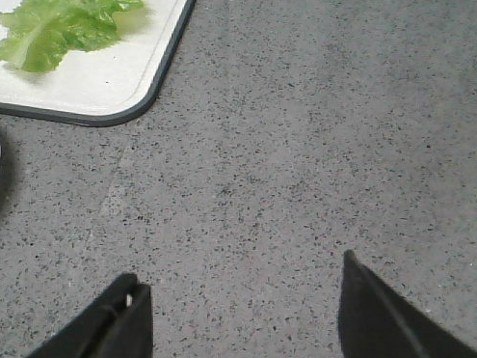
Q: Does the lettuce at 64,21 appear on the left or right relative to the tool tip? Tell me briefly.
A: To reach the lettuce at 64,21, the hand has to go left.
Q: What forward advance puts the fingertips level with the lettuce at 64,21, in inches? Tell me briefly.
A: Along the tool axis, the lettuce at 64,21 sits beyond the tool tip by 14.0 inches.
